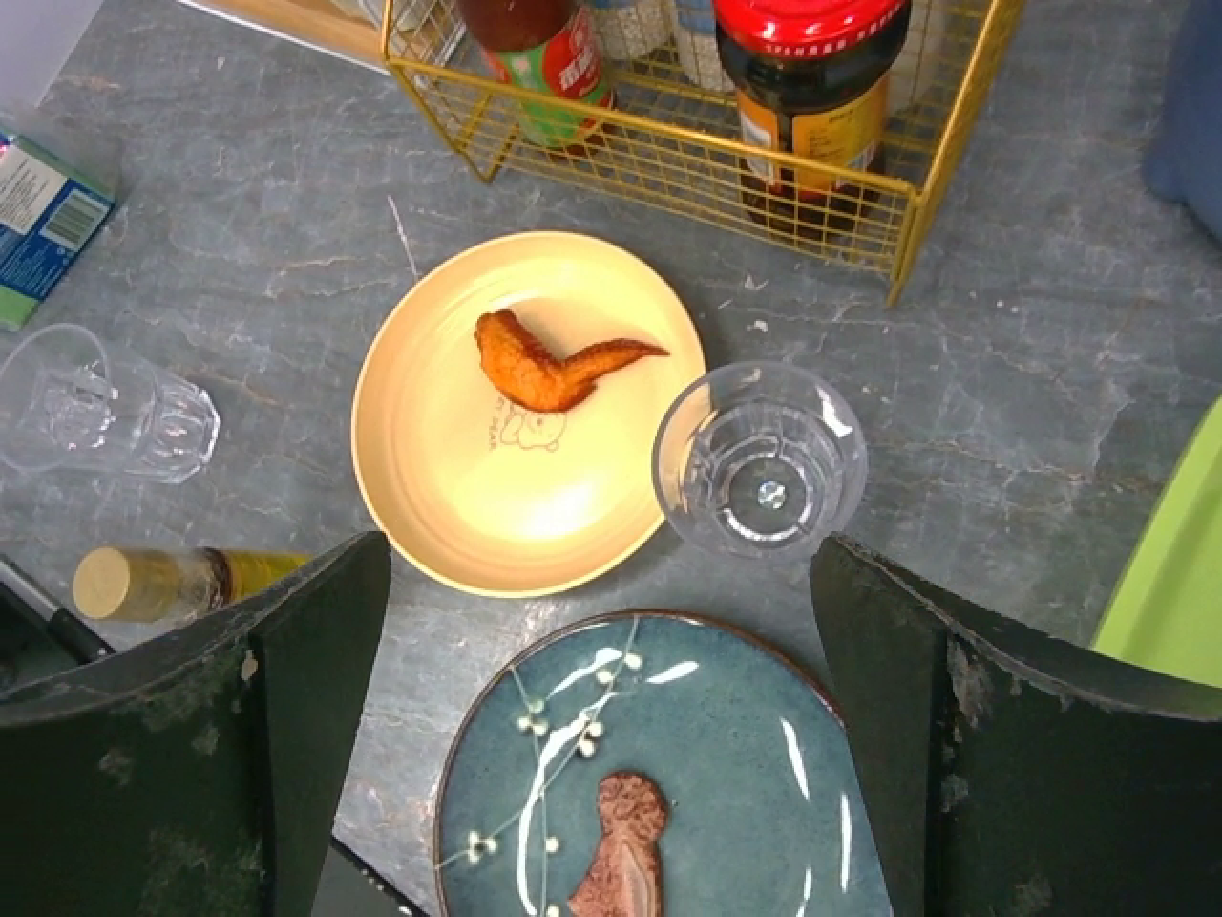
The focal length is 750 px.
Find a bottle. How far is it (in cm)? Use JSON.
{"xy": [121, 583], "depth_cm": 28.3}
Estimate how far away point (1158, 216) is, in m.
0.357
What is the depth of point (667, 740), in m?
0.357
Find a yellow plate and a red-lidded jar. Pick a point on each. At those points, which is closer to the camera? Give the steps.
Yellow plate: pixel (503, 497), depth: about 41.0 cm
Red-lidded jar: pixel (808, 62), depth: about 24.0 cm
Comparison: 24.0 < 41.0
Closer: red-lidded jar
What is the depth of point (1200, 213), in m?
0.328
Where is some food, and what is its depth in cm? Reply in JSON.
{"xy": [541, 383], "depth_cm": 39.7}
